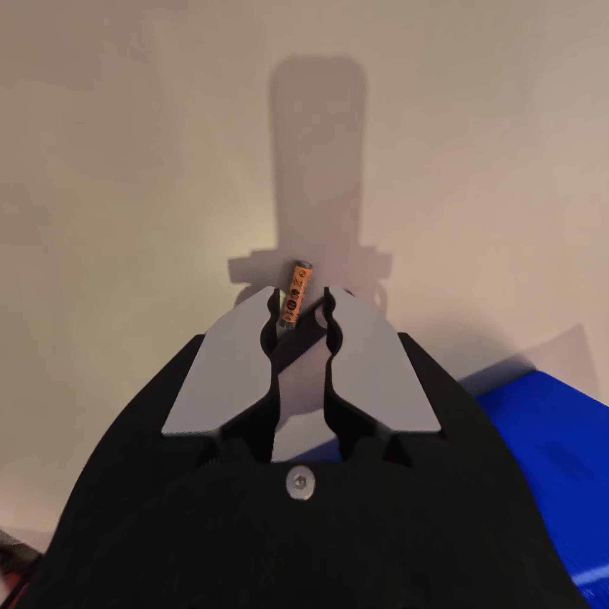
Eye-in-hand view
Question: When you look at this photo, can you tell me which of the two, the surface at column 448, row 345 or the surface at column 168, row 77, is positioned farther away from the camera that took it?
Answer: surface at column 448, row 345

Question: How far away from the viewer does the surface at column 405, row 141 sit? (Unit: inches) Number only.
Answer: 5.4

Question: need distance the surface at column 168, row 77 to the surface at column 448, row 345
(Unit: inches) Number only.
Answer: 9.0

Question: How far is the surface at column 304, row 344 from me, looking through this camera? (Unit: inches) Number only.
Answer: 6.8

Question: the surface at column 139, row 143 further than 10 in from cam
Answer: no

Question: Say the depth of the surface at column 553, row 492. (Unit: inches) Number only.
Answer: 5.1

